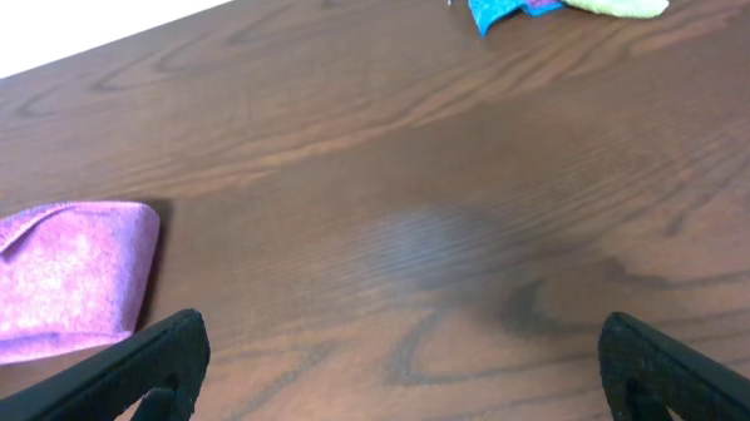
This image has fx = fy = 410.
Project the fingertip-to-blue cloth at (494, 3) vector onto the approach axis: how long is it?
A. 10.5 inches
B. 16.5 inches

B. 16.5 inches

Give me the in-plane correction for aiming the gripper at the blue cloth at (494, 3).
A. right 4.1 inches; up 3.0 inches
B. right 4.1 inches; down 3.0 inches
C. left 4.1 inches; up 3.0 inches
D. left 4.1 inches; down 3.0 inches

A. right 4.1 inches; up 3.0 inches

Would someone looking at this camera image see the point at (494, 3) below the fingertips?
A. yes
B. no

B. no

